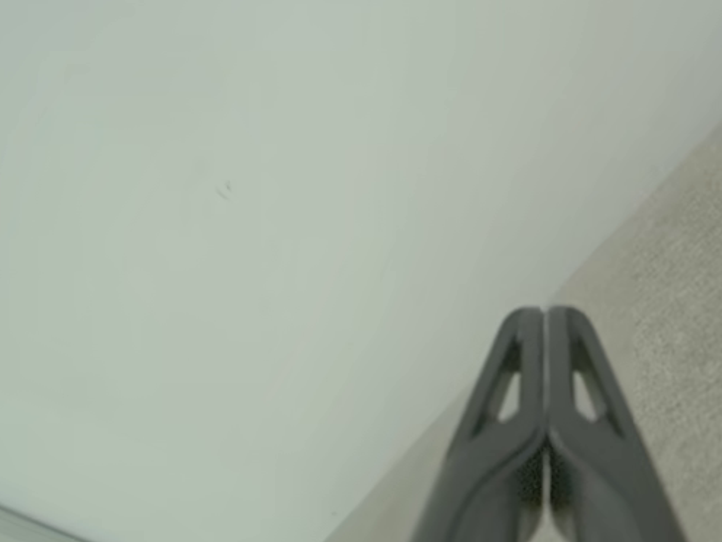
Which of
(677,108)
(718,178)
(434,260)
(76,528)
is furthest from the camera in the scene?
(76,528)

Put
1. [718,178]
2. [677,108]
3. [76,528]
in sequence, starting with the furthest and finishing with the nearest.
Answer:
[76,528], [677,108], [718,178]

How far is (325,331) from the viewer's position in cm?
81.2

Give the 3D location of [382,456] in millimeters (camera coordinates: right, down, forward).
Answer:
(26, 229, 898)

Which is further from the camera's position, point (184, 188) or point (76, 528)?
point (76, 528)

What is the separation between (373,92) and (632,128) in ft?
0.764

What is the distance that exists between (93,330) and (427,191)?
0.431m

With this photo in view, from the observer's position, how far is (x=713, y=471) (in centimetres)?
23.4

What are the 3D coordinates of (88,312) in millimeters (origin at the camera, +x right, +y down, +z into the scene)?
(-293, 46, 877)

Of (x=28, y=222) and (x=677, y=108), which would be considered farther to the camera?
(x=28, y=222)

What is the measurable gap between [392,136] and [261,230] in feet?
0.578

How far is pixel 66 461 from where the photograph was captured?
40.62 inches

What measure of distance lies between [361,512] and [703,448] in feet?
1.471

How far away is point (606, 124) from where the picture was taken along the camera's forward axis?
0.610 meters

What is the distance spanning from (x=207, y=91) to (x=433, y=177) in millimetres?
214

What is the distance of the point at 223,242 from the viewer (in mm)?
781

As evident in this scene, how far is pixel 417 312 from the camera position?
2.526ft

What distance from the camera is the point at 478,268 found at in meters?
0.723

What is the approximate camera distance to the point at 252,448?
3.094ft

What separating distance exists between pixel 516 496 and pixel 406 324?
0.710m

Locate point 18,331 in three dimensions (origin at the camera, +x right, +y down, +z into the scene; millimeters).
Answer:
(-380, 69, 919)

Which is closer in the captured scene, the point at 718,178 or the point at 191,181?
the point at 718,178

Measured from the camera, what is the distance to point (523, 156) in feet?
2.123
